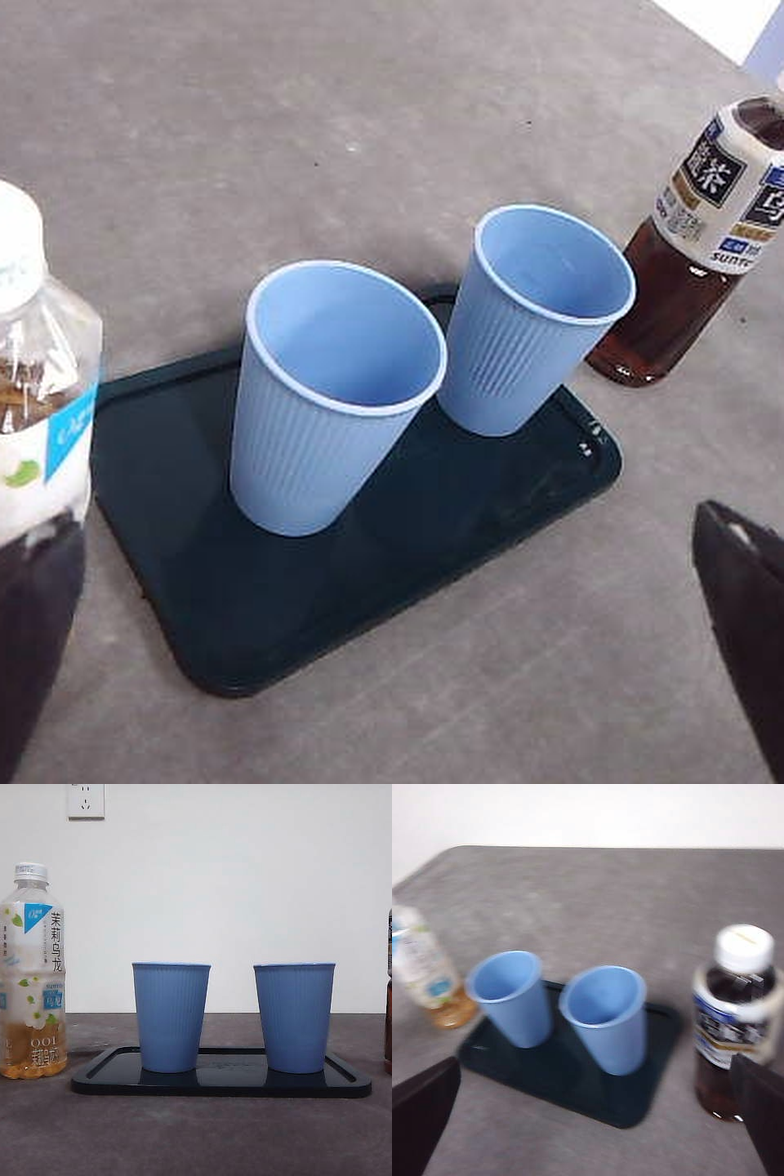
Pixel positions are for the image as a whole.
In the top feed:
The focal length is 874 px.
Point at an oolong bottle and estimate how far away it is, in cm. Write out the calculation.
Position in the image: (717, 224)
Opposite edges: (667, 181), (763, 253)
Span in the image = sqrt((763 - 667)^2 + (253 - 181)^2) = 120 px
Real span ≈ 6.5 cm
Distance from the camera = focal length * real span / span in the image = 874 * 6.5 / 120 = 47.3 cm
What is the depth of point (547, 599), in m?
0.424
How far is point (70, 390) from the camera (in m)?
0.221
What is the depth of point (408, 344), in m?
0.378
